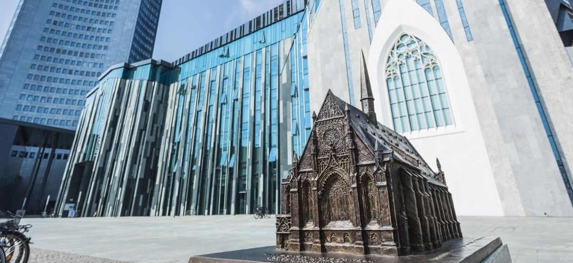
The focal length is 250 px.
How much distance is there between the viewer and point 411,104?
22.7 metres

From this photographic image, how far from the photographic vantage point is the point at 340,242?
3.09m

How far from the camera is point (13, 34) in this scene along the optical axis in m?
70.4

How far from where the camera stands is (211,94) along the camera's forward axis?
4245cm

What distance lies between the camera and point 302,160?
3.75 meters

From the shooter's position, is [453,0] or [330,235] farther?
[453,0]

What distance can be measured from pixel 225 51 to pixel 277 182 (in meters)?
25.5

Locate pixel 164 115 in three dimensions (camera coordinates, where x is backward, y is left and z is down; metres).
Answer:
(-46.96, 23.02, -3.00)

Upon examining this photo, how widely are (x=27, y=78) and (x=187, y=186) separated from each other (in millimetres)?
67953

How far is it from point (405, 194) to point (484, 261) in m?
1.16

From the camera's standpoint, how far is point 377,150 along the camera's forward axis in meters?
3.05

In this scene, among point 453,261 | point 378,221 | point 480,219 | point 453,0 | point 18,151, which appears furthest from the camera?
point 18,151

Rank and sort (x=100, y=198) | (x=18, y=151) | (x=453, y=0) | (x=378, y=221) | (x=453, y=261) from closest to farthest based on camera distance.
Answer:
(x=453, y=261) → (x=378, y=221) → (x=453, y=0) → (x=100, y=198) → (x=18, y=151)

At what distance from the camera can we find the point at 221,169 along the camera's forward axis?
35.9 metres

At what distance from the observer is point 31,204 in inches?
2103

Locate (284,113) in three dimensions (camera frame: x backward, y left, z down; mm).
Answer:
(-33670, 219, -2438)

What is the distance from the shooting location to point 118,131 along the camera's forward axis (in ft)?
146

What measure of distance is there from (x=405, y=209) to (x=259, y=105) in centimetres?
3402

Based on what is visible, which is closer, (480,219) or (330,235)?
(330,235)

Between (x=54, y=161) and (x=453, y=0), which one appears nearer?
(x=453, y=0)

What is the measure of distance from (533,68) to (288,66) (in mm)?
24840

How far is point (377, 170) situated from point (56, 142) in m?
75.4

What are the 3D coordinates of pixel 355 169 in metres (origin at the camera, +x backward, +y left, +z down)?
(-3.24, -0.91, 0.49)
